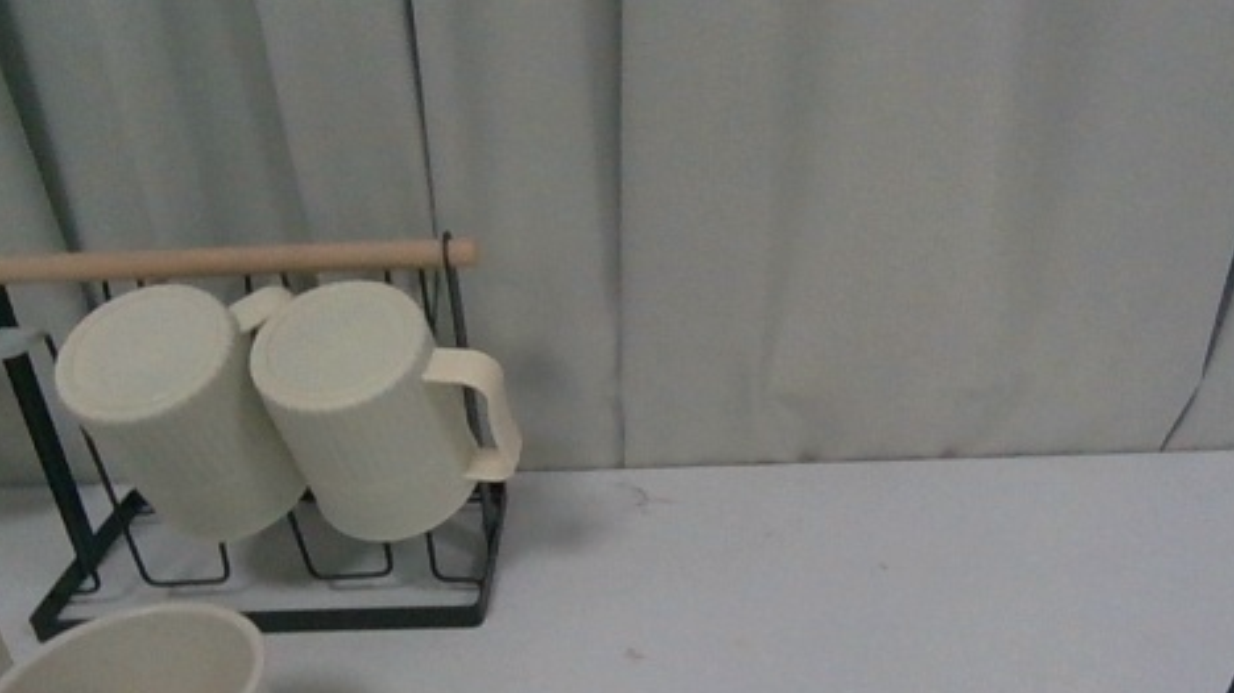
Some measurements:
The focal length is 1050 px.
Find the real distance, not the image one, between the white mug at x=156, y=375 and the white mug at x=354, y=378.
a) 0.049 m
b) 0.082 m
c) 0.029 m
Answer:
b
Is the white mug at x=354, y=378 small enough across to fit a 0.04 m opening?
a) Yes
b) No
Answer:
b
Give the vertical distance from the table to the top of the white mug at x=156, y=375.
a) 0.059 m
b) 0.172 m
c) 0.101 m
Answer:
b
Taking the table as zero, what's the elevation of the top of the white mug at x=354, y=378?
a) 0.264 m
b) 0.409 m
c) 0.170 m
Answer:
c
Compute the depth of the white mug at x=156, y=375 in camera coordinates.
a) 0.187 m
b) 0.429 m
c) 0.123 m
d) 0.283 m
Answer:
b
